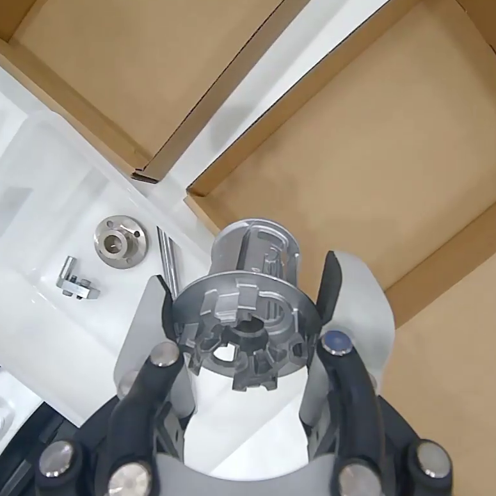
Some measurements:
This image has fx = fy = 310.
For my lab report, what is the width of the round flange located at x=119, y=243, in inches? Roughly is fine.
About 2in, judging by the image.
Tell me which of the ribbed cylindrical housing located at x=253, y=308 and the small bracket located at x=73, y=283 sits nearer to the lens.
The ribbed cylindrical housing, it seems.
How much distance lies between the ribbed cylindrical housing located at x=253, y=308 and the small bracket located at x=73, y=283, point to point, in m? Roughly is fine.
Close to 0.29m.
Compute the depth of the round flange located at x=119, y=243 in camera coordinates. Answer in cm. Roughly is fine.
32cm.
